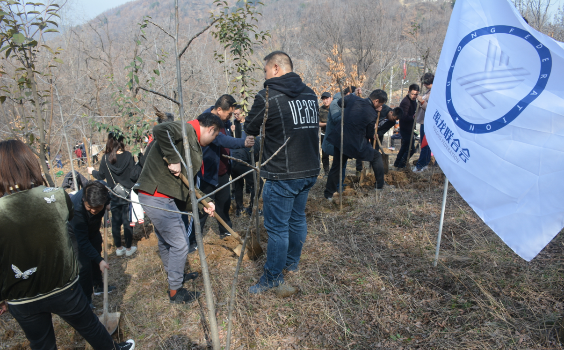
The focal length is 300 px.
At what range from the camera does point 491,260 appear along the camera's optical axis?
9.24ft

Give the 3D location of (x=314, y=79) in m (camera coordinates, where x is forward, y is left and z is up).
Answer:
(14.51, -1.57, 4.60)

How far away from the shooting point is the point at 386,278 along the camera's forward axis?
9.02ft

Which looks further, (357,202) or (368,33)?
(368,33)

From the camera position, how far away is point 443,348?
6.48 feet

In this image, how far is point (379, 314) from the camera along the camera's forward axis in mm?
2357

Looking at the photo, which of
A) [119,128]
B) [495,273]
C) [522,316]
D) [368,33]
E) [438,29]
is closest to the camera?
[522,316]

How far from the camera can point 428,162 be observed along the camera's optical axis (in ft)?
20.7

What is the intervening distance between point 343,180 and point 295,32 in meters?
19.9

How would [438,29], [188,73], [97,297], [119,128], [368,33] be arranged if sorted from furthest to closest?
1. [438,29]
2. [368,33]
3. [188,73]
4. [119,128]
5. [97,297]

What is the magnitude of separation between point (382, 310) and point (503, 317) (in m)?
0.82

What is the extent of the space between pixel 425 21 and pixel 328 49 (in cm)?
969

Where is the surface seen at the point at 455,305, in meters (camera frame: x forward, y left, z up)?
(2.34, -1.35, -1.01)

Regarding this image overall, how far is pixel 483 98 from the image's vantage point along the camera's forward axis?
2.11 m

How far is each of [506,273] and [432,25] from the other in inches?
1055

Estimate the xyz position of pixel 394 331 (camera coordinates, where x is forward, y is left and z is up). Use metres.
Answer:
(2.19, -0.82, -1.14)

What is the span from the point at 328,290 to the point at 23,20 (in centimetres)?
361

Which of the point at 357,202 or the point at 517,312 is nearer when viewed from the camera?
the point at 517,312

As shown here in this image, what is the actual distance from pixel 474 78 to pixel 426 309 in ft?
5.81

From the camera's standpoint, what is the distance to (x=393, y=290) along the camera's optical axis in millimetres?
2590

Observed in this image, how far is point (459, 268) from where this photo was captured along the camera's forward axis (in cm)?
275

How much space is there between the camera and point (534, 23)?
890 centimetres

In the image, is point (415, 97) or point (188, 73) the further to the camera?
point (188, 73)
